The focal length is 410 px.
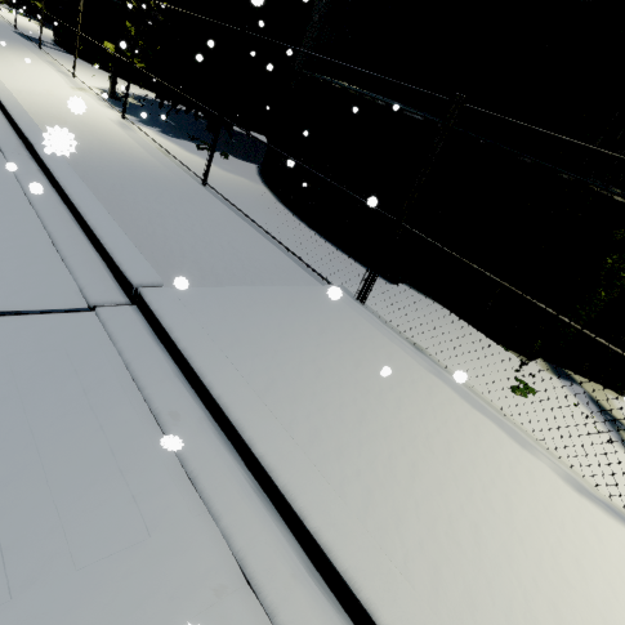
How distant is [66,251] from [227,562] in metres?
3.91

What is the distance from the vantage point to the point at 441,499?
3.34 m

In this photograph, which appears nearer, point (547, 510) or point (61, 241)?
point (547, 510)

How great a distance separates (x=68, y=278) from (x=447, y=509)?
4.32m

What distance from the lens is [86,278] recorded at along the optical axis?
14.5 ft

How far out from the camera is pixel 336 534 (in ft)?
8.72

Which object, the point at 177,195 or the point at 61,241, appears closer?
the point at 61,241

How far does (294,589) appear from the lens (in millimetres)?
2475

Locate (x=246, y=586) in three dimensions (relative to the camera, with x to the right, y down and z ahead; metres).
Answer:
(-0.40, 1.65, 2.48)

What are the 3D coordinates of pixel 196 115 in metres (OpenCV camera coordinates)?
(-4.13, -7.00, 14.58)

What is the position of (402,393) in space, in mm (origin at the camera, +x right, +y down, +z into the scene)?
(973, 880, 4482)

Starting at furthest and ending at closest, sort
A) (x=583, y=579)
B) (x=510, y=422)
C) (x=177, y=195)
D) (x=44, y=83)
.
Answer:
(x=44, y=83) → (x=177, y=195) → (x=510, y=422) → (x=583, y=579)

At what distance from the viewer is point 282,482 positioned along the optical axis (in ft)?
9.35

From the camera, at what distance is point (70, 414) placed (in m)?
3.01

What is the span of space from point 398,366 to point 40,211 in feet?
16.4

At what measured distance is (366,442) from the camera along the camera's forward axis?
359cm

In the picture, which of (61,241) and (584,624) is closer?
(584,624)

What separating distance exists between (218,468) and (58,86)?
15435mm

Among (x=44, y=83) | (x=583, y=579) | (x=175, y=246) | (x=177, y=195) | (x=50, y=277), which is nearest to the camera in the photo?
(x=583, y=579)

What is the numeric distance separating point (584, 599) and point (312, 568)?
2050 millimetres

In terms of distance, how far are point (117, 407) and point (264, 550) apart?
1.57m

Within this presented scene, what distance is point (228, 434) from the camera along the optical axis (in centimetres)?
326

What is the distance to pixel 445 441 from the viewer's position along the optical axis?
403cm
